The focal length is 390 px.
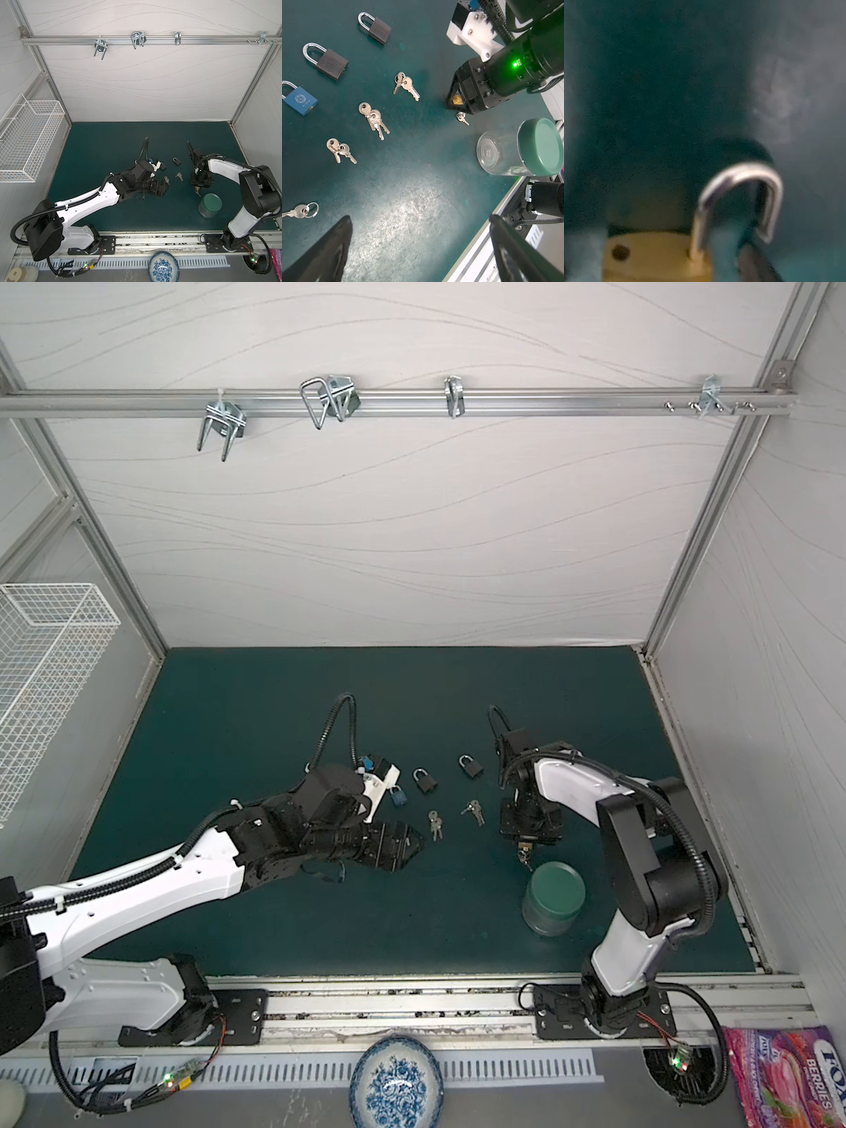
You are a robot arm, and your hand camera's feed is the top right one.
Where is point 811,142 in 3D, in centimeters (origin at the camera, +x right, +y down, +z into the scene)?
(2.2, -0.1, 9.0)

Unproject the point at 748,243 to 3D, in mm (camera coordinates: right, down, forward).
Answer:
(9, 21, 101)

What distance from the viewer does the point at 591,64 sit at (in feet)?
0.24

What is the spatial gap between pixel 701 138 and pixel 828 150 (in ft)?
0.09

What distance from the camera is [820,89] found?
0.08 m

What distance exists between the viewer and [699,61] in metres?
0.07

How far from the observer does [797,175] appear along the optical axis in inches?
3.75

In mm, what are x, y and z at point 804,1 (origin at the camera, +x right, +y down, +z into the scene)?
(18, -25, 71)

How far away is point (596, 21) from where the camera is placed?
6.7 centimetres

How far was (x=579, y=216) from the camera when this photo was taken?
94 mm

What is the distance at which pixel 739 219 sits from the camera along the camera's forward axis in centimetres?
10.0

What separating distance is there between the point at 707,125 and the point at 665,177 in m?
0.02

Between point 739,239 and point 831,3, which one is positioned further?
point 739,239

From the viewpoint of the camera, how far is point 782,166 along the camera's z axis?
9.3cm

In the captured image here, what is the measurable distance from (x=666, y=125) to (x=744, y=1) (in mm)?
29

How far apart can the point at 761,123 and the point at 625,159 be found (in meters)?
0.03

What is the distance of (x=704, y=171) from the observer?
0.298 feet

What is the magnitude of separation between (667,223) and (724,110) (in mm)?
31

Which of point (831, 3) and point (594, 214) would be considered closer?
point (831, 3)

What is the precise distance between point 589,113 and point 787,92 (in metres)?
0.04
